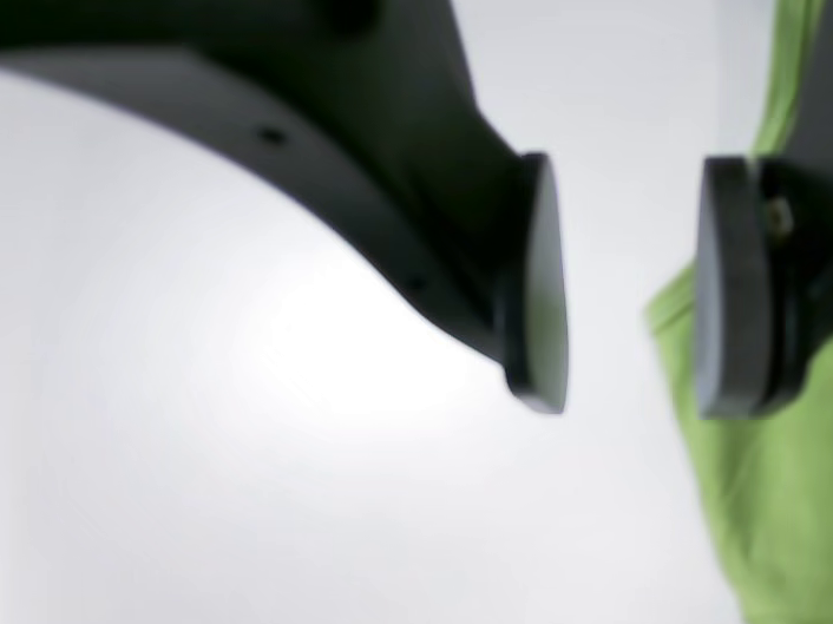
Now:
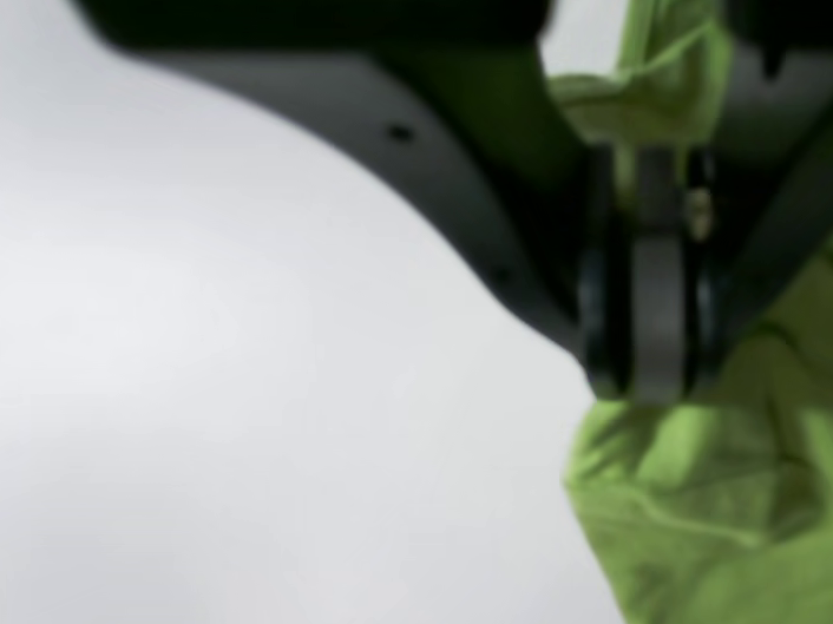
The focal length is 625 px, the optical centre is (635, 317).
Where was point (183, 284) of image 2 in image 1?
[486, 402]
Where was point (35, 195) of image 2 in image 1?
[367, 337]
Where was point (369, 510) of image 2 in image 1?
[667, 598]
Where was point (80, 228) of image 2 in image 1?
[404, 361]
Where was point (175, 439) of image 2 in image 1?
[504, 534]
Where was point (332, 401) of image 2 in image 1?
[618, 499]
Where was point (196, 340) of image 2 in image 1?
[504, 449]
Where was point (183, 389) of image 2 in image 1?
[503, 492]
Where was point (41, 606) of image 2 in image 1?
out of view
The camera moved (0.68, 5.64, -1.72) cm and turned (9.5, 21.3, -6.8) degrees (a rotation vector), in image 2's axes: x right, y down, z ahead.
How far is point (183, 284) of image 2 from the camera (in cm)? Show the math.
In image 1: (486, 402)
Lens distortion: too large to triangulate
Estimated depth ≈ 17.8 cm
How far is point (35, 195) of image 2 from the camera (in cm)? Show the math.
In image 1: (367, 337)
Lens distortion: too large to triangulate
Estimated depth ≈ 17.5 cm
